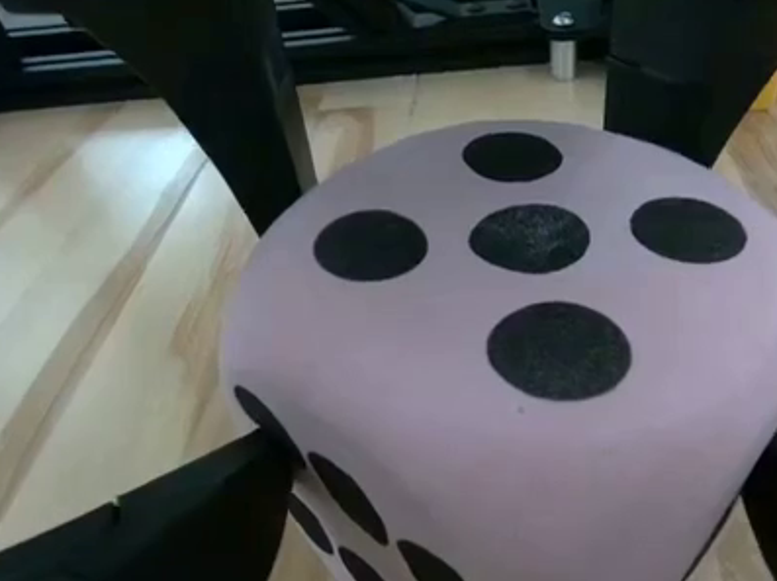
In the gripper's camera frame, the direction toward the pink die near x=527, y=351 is up.
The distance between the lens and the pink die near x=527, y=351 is 7.2cm.
